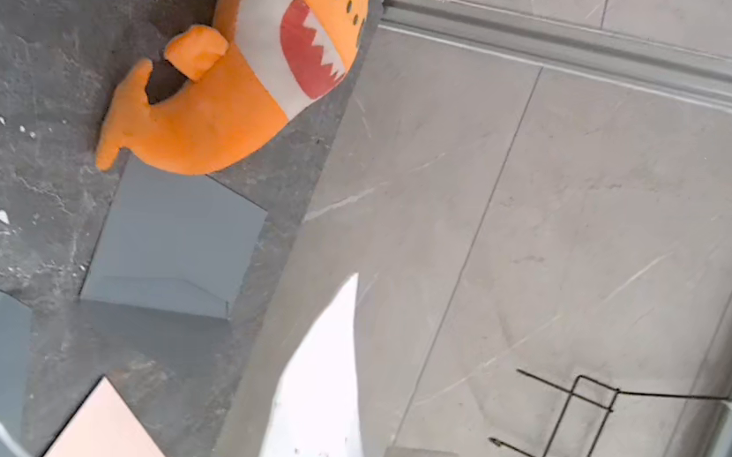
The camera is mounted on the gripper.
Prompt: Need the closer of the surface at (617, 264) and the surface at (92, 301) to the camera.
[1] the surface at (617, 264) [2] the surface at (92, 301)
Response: 2

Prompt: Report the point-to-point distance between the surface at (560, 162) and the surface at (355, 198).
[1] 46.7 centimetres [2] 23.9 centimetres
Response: 2

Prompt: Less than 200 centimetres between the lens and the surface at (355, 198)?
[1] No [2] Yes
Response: 2

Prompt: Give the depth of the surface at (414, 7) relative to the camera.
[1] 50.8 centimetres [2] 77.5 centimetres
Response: 2

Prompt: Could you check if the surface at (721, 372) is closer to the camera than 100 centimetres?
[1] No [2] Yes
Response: 2

